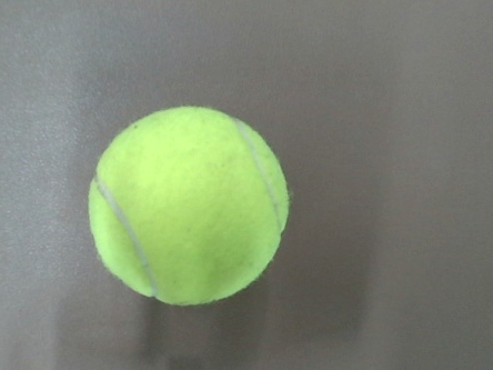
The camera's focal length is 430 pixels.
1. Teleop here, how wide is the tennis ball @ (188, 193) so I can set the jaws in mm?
About 61 mm across.
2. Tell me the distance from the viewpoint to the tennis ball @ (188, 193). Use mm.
It's about 119 mm away.
